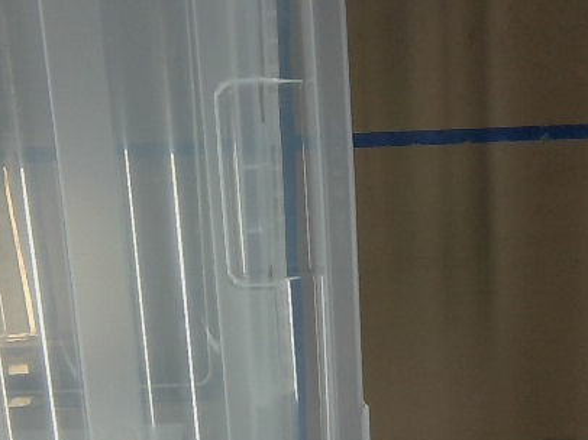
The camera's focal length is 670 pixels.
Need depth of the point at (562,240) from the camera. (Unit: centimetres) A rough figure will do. Maybe 48cm.
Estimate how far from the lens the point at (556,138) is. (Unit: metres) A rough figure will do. Approximately 0.46m.
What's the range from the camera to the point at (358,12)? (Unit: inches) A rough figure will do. Approximately 17in.
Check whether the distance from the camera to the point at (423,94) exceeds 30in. No
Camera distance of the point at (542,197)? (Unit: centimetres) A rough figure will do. Around 47cm.
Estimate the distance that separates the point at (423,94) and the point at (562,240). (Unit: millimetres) 143mm or so.
